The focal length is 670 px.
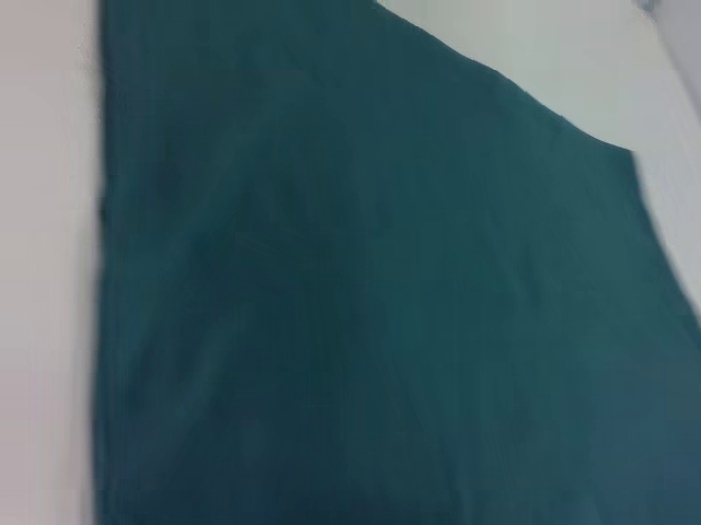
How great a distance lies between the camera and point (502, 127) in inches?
20.55

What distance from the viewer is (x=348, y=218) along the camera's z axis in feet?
1.154

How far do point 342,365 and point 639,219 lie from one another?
0.432 m

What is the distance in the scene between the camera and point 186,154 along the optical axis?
0.977 feet

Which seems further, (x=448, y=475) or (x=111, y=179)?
(x=448, y=475)

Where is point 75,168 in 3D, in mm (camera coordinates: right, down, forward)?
(-104, -38, 260)

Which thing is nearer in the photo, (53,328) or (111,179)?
(53,328)

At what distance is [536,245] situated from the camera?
47.0cm

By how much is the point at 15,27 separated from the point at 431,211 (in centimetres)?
23.6

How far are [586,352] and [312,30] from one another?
273 mm

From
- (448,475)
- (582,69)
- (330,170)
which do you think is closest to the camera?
(448,475)

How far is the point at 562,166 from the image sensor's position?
22.13 inches

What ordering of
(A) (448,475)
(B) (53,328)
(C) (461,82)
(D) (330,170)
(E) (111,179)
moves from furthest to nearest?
(C) (461,82) > (D) (330,170) > (A) (448,475) > (E) (111,179) > (B) (53,328)

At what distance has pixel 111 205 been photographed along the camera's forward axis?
0.859ft

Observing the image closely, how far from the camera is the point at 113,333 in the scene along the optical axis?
23.8 centimetres

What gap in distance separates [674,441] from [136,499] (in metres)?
0.389

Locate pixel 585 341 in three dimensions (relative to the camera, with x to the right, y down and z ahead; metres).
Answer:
(0.163, 0.050, 0.452)

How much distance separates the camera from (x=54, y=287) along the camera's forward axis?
0.234m

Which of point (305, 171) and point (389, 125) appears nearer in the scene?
point (305, 171)

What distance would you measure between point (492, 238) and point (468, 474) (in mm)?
169

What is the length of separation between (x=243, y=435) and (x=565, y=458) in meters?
0.209

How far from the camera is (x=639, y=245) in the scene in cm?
58.9

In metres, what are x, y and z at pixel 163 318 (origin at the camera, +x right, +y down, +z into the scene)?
(-0.068, 0.020, 0.253)
